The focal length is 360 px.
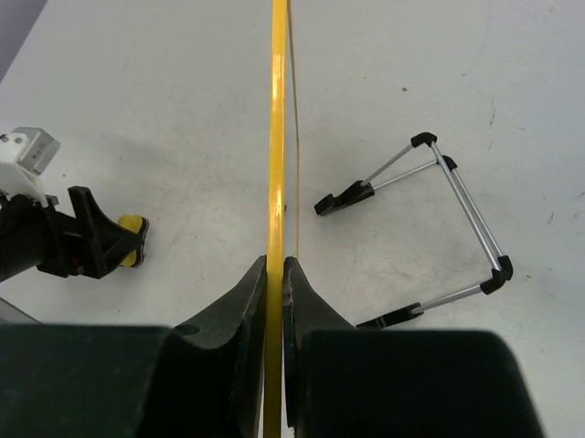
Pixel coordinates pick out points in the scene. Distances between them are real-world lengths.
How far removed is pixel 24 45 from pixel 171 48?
329 mm

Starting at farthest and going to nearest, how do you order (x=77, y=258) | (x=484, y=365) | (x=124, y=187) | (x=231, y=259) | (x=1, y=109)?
(x=1, y=109) → (x=124, y=187) → (x=231, y=259) → (x=77, y=258) → (x=484, y=365)

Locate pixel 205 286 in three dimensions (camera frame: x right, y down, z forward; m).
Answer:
(-0.113, 0.080, 0.463)

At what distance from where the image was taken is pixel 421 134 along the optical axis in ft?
1.11

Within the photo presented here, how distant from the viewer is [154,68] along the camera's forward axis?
0.58 metres

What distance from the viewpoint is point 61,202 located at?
556 millimetres

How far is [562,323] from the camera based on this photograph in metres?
0.36

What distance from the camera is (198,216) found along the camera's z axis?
1.609 feet

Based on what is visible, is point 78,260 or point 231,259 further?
point 231,259

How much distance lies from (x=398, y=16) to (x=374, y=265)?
34.7 centimetres

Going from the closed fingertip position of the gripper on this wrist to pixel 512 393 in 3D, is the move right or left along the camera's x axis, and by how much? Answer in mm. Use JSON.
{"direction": "right", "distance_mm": 26}

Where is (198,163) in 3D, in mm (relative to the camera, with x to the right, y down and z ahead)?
(-134, -87, 511)

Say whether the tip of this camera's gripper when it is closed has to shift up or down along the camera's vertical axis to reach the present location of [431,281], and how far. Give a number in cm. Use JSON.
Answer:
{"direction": "down", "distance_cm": 4.7}

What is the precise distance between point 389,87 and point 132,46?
0.44 meters

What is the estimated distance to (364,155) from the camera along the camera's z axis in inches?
17.85

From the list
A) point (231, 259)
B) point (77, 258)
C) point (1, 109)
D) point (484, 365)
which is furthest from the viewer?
point (1, 109)

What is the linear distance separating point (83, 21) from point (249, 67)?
36.6cm

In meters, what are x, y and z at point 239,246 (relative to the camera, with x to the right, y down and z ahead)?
(-0.070, 0.029, 0.465)

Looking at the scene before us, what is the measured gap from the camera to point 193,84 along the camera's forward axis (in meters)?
0.55

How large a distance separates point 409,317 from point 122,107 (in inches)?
20.82

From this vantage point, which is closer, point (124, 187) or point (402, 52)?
point (402, 52)

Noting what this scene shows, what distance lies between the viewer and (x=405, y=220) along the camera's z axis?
0.42 m

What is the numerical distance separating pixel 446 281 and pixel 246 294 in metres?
0.35

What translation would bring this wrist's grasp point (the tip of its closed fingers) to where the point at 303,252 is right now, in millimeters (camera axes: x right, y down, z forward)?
(20, 18, 293)

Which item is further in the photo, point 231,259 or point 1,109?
point 1,109

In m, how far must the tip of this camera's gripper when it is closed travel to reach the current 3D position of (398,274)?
0.29

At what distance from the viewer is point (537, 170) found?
39.9cm
